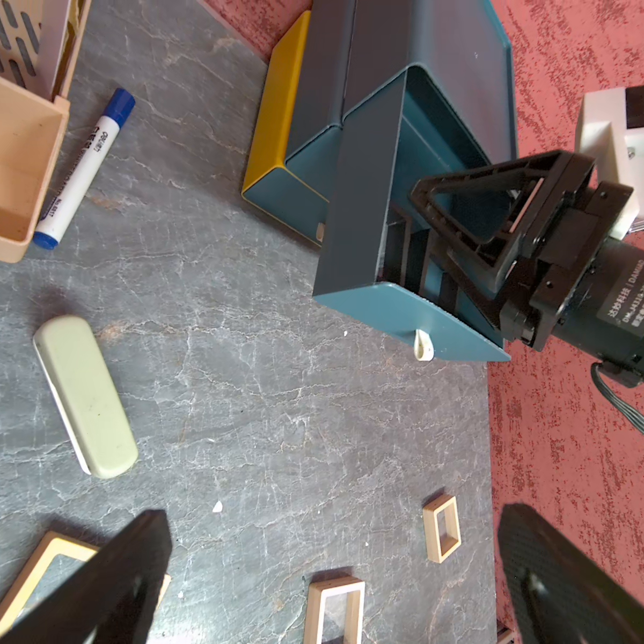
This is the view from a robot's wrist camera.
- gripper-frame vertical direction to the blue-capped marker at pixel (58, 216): Up
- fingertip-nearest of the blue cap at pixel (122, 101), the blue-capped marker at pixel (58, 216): The blue-capped marker
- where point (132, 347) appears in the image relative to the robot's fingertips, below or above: Above
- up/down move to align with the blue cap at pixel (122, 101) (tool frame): 10.4 cm up
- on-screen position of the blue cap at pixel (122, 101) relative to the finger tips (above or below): Above
